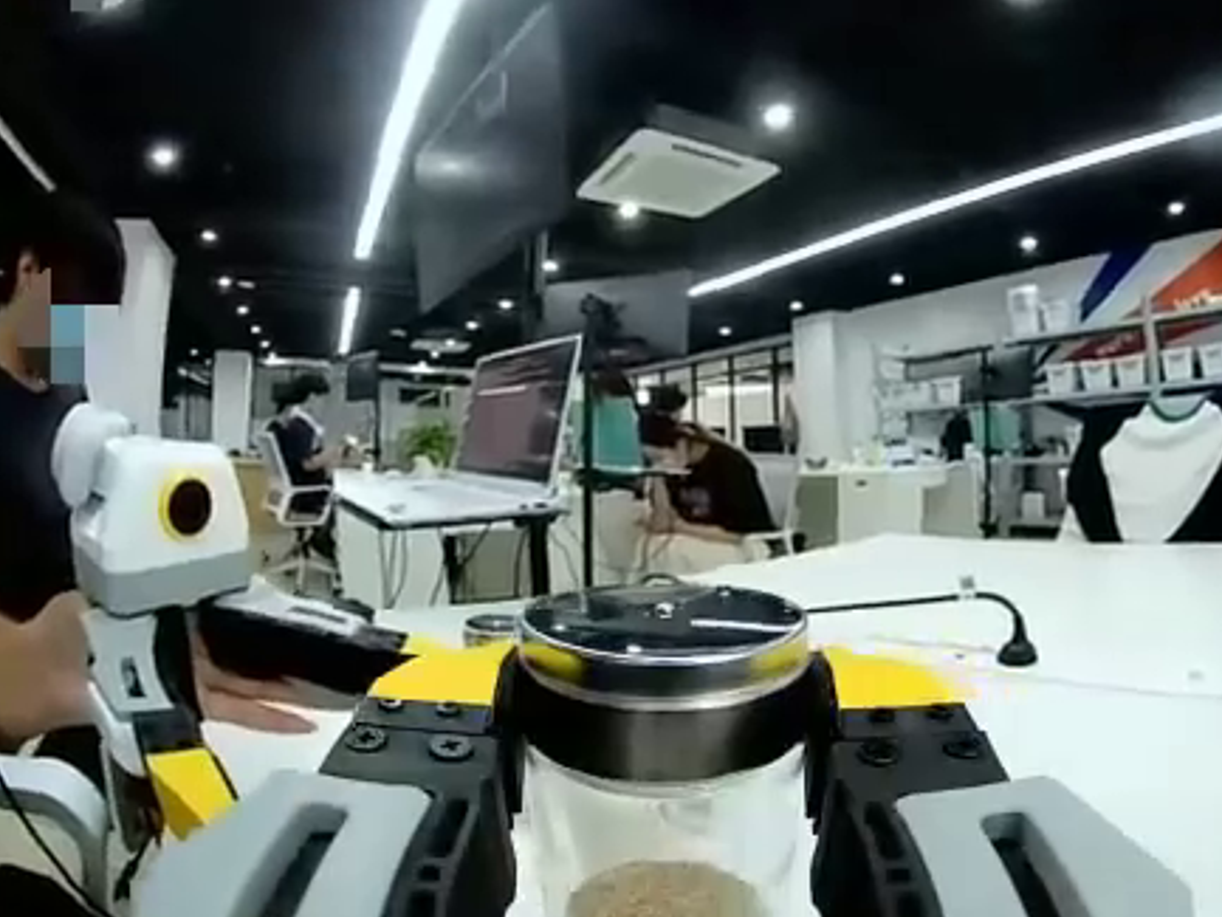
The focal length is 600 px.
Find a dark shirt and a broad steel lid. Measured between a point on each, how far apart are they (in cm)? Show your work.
Dark shirt: pixel (718, 495), depth ≈ 240.2 cm
Broad steel lid: pixel (650, 650), depth ≈ 8.8 cm
Difference in the image plane ≈ 46.5 cm
Depth difference = 240.2 - 8.8 = 231.4 cm
Straight-line distance = √(difference in the image plane² + depth difference²) = √(46.5² + 231.4²) = 236.0 cm
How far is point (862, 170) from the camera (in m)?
3.89
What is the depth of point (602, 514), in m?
2.35
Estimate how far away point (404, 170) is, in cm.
362.4
